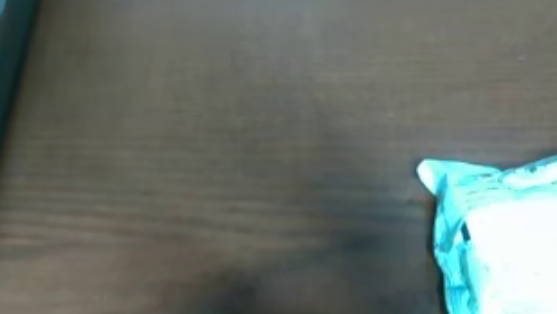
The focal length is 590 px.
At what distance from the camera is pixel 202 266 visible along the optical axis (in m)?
0.27

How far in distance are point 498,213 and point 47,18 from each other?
0.919ft

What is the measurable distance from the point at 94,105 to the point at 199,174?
3.01 inches

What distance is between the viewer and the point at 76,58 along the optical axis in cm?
33.9

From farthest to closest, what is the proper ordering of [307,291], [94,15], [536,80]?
[94,15] → [536,80] → [307,291]

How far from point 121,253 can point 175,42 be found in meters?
0.13

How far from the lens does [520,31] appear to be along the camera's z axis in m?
0.32

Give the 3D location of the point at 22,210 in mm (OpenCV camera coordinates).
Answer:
(-130, 27, 293)

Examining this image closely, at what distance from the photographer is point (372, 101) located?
30.8cm

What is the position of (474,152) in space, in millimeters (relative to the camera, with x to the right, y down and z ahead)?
(96, -2, 289)

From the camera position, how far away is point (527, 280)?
23.9cm

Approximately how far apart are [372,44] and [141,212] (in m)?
0.15

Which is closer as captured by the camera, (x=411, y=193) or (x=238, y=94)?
(x=411, y=193)

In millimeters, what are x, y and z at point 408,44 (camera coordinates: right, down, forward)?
(71, -62, 325)

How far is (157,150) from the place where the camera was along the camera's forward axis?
30.4cm

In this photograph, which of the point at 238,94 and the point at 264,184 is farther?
the point at 238,94

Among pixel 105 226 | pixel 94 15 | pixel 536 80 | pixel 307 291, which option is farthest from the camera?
pixel 94 15

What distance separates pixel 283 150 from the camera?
298 millimetres

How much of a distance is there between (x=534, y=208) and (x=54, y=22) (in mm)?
287

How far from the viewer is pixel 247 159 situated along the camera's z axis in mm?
297

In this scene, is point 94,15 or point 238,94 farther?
point 94,15

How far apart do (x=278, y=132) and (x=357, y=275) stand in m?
0.08

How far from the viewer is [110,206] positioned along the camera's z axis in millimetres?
290
